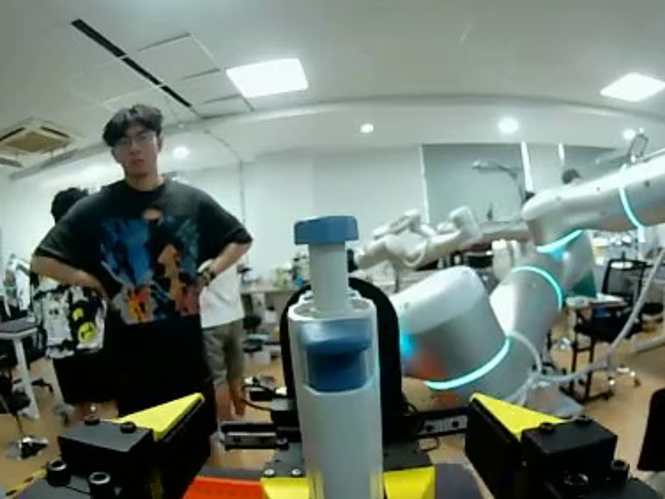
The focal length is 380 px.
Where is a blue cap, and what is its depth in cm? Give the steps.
Pixel: (335, 227)
Edges: (294, 230), (356, 230)
Size in the image = 356 − 294 = 62 px
Real size ≈ 1.7 cm
Distance = focal length × real size / size in the image = 380 × 1.7 / 62 = 10.4 cm
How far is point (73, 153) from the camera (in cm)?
359.3
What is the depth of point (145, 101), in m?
2.899
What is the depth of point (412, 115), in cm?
389.9
